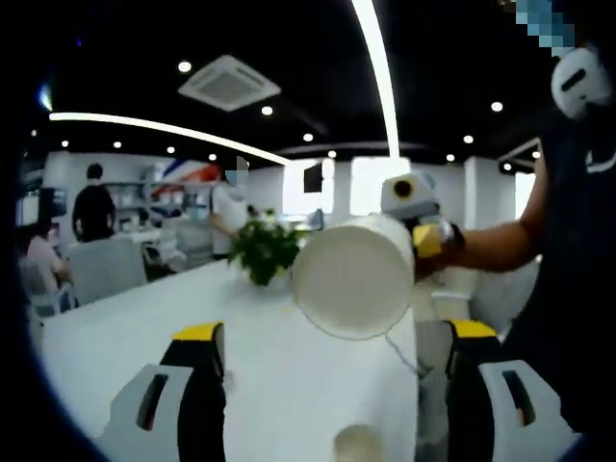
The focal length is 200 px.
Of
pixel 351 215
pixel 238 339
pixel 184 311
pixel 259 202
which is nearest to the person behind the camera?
pixel 238 339

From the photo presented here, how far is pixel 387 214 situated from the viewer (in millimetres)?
259

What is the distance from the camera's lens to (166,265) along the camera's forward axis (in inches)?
79.05

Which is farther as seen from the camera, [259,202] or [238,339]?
[259,202]

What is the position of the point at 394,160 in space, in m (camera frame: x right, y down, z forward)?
(1.750, -2.024, 4.977)

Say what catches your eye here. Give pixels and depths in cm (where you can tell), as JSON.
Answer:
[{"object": "white table", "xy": [144, 327]}, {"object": "green potted plant", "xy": [265, 250], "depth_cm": 73.5}, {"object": "large paper cup", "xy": [354, 277]}, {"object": "small paper cup", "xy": [357, 445]}]

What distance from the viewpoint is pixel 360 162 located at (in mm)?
5357

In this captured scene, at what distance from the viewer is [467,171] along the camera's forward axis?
4.120 meters

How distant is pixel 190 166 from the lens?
174.99 inches

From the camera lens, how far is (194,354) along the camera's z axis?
6.6 centimetres

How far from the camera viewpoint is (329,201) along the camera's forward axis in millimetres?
5770

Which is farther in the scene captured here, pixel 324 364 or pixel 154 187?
pixel 154 187

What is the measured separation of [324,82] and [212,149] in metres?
4.318

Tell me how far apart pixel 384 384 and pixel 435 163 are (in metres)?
5.505

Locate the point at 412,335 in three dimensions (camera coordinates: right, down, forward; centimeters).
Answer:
(26.3, 30.7, 54.9)

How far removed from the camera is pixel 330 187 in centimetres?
571.1

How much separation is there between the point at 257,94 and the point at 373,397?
2703 mm

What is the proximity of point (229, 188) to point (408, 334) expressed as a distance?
1.515m
